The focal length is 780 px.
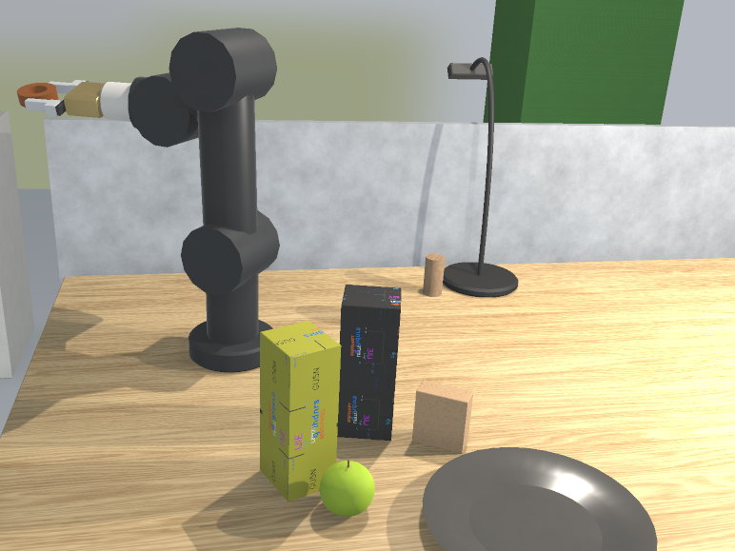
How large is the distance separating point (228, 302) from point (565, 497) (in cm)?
56.0

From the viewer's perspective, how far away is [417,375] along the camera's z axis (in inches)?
48.11

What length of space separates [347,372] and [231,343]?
0.271m

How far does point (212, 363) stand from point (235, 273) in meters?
0.155

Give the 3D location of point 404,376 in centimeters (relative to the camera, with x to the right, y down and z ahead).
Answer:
(5.7, 15.8, 121.7)

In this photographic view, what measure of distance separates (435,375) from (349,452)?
0.254m

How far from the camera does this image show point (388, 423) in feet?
3.409

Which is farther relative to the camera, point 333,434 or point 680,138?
point 680,138

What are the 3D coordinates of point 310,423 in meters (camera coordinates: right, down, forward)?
(-0.065, 0.171, 0.898)

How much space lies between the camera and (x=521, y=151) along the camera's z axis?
5.328 ft

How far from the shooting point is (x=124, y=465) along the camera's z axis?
0.969m

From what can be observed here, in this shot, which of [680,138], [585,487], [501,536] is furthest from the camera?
[680,138]

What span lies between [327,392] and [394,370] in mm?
139

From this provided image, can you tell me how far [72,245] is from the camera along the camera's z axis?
1507 mm

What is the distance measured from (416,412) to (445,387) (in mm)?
50

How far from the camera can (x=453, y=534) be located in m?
0.865

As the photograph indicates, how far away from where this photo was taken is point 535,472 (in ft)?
3.227

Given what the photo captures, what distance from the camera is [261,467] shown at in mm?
970

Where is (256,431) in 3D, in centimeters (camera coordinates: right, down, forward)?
(-15.0, 21.2, 105.4)

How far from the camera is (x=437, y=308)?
1465 millimetres

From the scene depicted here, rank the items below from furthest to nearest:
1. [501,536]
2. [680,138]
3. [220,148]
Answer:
[680,138], [220,148], [501,536]

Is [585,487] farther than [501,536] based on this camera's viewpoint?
Yes

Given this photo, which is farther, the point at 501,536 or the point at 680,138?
the point at 680,138
